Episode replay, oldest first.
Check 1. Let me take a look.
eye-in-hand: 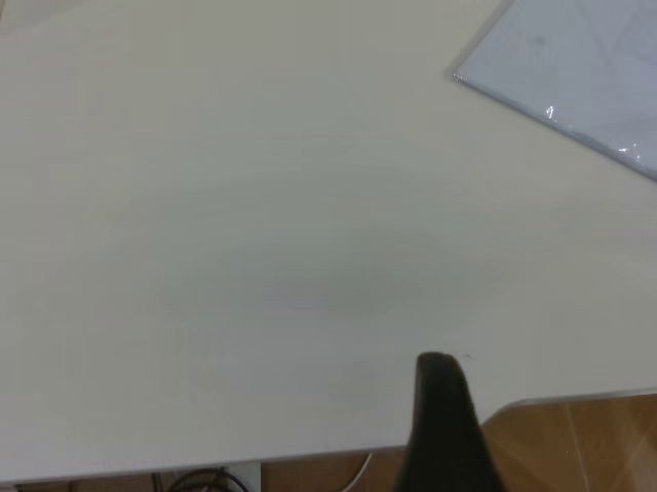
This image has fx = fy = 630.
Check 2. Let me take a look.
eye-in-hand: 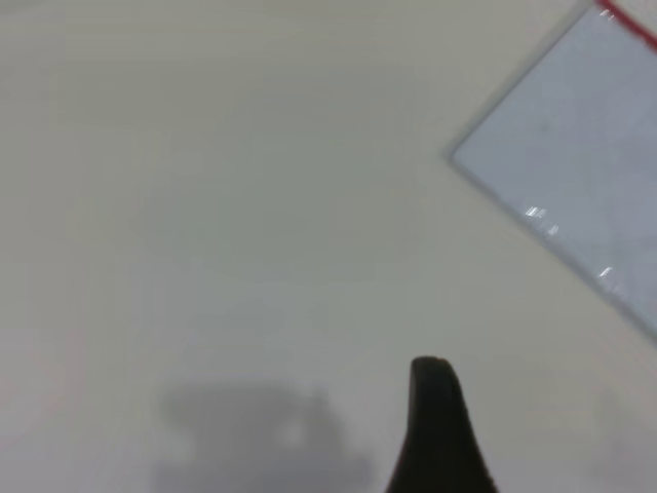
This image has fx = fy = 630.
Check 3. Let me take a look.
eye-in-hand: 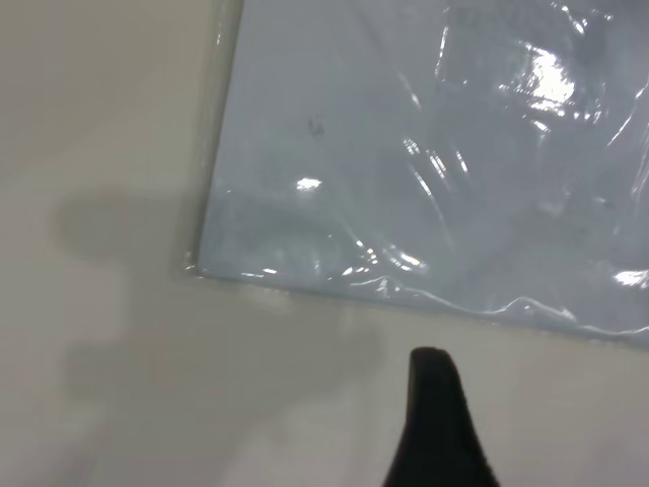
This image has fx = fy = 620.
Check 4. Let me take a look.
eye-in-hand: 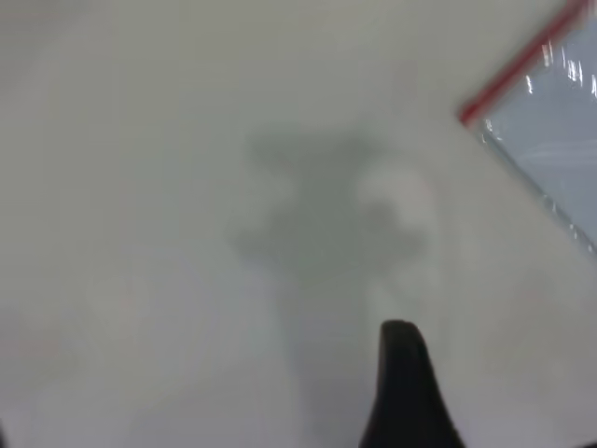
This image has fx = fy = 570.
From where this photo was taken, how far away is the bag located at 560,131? 486 millimetres
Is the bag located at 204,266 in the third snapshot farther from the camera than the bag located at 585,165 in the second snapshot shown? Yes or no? No
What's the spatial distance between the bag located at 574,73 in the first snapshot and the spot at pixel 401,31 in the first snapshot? 167 millimetres
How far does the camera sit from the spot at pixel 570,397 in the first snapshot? 452 millimetres
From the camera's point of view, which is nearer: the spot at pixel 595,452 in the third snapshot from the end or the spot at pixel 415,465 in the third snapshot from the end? The spot at pixel 415,465 in the third snapshot from the end
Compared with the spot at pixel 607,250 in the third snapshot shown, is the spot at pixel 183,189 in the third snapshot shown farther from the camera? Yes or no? No
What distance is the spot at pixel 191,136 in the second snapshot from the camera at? 547 millimetres
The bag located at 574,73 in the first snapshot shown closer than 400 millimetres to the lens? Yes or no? No
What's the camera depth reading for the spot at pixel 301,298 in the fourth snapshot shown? 515 millimetres
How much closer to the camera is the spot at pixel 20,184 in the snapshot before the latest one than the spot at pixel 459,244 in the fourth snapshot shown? 210 millimetres
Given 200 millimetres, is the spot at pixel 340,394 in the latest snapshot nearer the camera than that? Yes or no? No
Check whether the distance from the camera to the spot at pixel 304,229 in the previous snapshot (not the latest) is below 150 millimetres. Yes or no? No
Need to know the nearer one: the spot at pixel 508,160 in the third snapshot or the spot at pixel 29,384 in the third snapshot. The spot at pixel 29,384 in the third snapshot
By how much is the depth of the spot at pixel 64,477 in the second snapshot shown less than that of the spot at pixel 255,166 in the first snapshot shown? 77 millimetres
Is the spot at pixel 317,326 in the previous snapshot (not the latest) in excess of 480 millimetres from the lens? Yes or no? No
